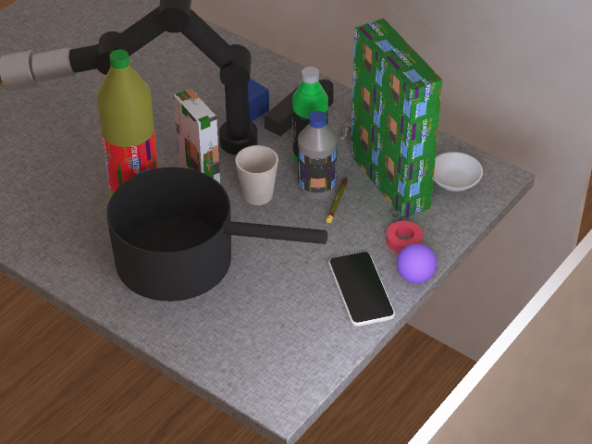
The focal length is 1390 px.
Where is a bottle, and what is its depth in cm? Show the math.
Location: (317, 157)
Edges: (298, 154), (336, 154)
Apparent span = 336 − 298 = 38 px
Real span ≈ 6.5 cm
Depth = focal length × real span / apparent span = 1390 × 6.5 / 38 = 237.8 cm
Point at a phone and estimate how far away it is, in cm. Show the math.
Location: (361, 289)
Edges: (340, 296), (381, 280)
Apparent span = √((381 − 340)² + (296 − 280)²) = 44 px
Real span ≈ 7.4 cm
Depth = focal length × real span / apparent span = 1390 × 7.4 / 44 = 233.8 cm
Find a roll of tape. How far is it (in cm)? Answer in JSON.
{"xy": [402, 230], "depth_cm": 234.7}
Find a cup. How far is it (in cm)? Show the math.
Location: (257, 173)
Edges: (257, 145), (257, 204)
Apparent span = 204 − 145 = 59 px
Real span ≈ 10.2 cm
Depth = focal length × real span / apparent span = 1390 × 10.2 / 59 = 240.3 cm
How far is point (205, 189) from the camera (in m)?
2.313
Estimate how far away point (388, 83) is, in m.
2.252
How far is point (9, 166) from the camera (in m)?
2.477
